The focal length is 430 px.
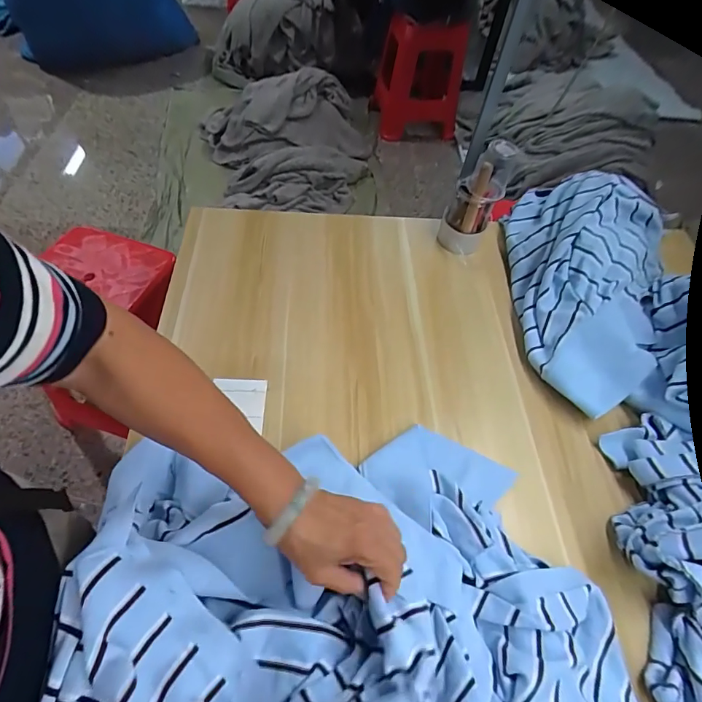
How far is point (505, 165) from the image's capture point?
71.1 centimetres

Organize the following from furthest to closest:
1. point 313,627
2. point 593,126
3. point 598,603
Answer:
point 593,126 → point 598,603 → point 313,627

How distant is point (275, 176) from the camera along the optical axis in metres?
1.840

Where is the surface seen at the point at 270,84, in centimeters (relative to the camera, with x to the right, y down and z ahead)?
(-39.9, -131.9, 217.6)

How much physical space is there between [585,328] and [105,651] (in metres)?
0.688

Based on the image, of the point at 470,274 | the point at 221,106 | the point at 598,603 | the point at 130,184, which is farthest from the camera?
the point at 221,106

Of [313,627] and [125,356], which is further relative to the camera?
[313,627]

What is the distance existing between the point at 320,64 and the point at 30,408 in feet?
6.743

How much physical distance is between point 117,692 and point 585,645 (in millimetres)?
432

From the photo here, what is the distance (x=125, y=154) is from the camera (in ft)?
6.609

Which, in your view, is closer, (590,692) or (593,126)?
(590,692)

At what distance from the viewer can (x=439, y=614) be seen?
42.8 centimetres

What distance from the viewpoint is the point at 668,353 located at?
624mm

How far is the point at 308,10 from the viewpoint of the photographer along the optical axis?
6.602 feet

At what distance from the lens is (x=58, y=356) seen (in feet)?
0.938

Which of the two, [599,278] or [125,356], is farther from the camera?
[599,278]

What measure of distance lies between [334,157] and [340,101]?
0.389 m

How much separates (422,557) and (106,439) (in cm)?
112.2

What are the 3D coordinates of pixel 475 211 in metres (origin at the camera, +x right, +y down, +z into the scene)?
(0.215, -0.241, 0.761)

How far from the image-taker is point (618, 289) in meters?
0.680

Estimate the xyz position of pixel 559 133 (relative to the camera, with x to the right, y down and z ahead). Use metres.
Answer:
(0.863, -0.903, 1.832)

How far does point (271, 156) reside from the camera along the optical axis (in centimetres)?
188.5

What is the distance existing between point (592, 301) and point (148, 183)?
1.914 meters
